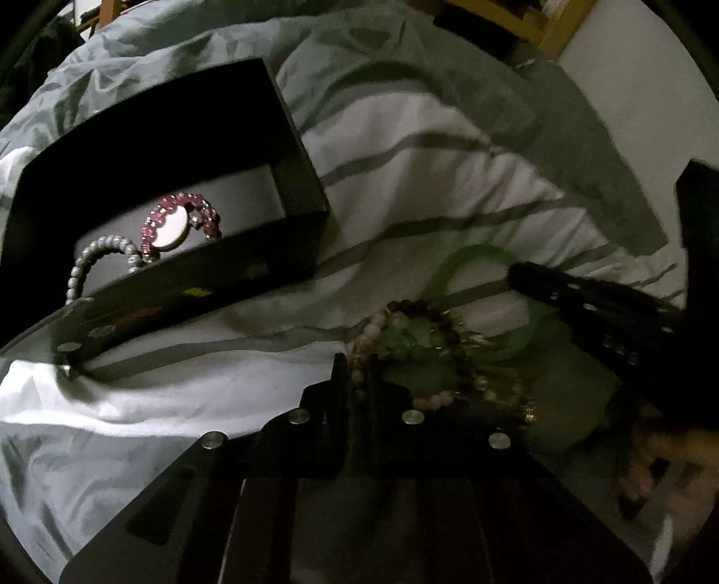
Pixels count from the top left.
Input: Point to the open black box.
Output: [287, 148]
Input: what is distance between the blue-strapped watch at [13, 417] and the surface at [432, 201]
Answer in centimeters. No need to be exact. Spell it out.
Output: not in the image
Input: Can you tell how far the surface at [254, 493] is from the camera (centimeters)? No need to be exact. Spell it out.
Output: five centimetres
Input: The pink beaded watch closer than 7.1 centimetres to the lens? True or false?
Output: false
